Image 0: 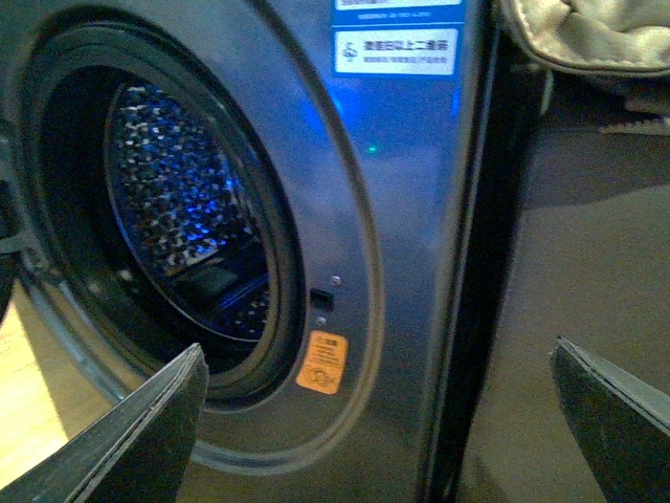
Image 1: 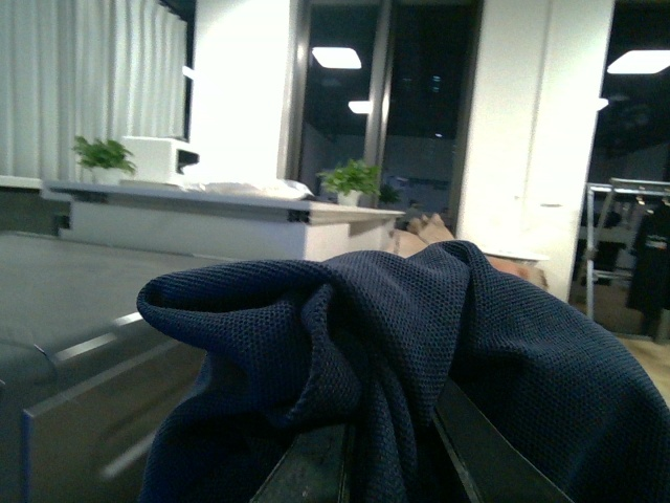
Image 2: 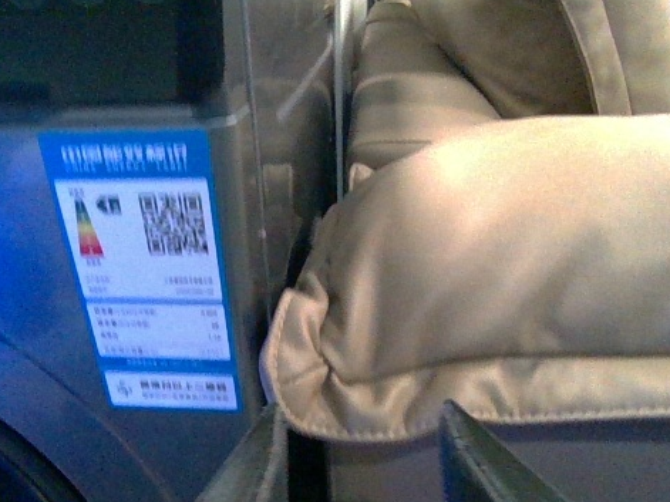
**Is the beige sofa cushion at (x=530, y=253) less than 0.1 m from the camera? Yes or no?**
no

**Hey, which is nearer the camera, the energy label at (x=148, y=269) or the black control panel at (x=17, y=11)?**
the black control panel

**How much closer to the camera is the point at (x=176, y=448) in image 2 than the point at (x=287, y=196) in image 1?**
0.57 m

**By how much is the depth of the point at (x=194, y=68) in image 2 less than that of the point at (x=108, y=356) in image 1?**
0.11 m

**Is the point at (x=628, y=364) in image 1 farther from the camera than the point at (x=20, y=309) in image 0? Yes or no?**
no

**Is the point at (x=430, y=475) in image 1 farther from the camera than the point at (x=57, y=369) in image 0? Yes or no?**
no

